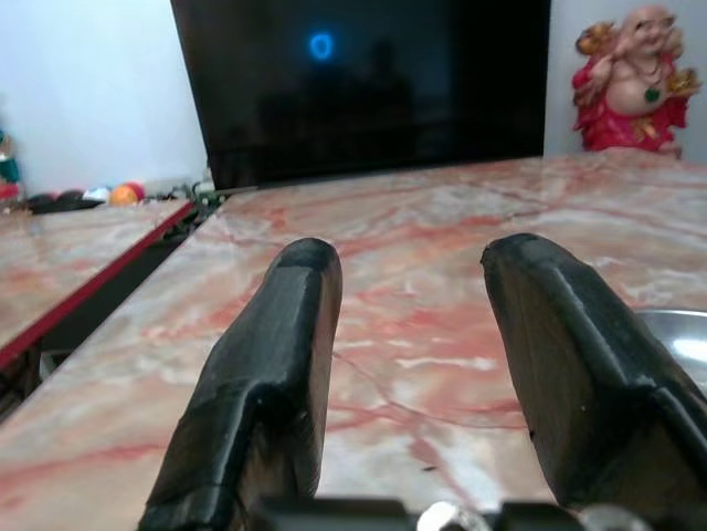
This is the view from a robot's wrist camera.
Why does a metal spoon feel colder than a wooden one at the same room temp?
Metal conducts heat away from your hand faster than wood does.
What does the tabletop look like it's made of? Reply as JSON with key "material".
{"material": "marble or marble-look surface"}
At what distance from the camera does point <230, 222> appear? I need it in centimeters.
77.6
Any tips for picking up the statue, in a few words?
Grip the body gently, keep upright
Give me the depth of point <414, 381>. I need it in centimeters.
33.0
Work out how far the red figurine at pixel <634, 79> is from point <230, 222>. I need it in centimeters.
116.0
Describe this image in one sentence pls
Two dark gripper fingers reach over a pink and white marbled tabletop, with a dark screen and a laughing Buddha-style figure in the background.
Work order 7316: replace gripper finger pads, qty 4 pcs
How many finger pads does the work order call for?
The work order calls for 4 pcs.
does the camera sit more than 200 centimeters from the red figurine at pixel <634, 79>
Write 1 for yes and 0 for no.
0
